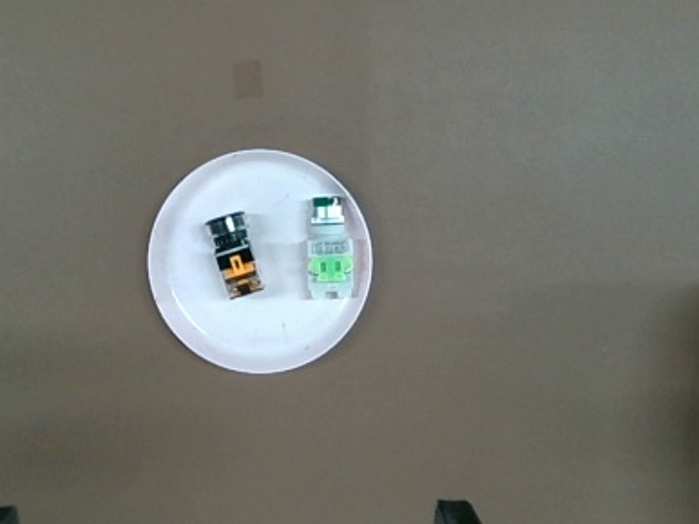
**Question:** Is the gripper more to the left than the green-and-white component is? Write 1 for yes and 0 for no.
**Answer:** 1

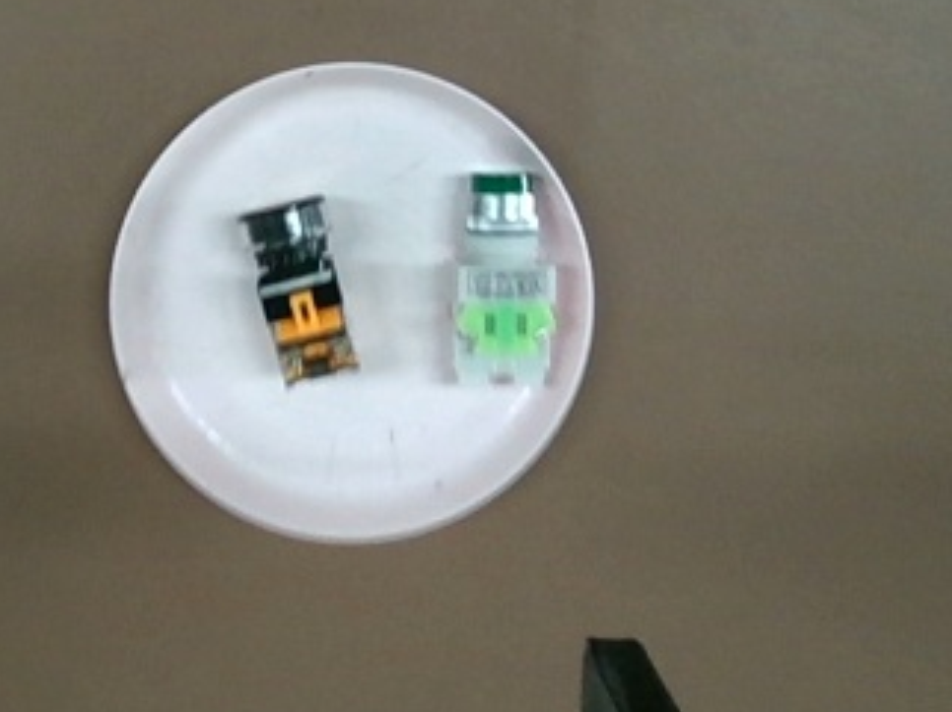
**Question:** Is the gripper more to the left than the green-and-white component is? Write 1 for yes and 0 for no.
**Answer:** 1

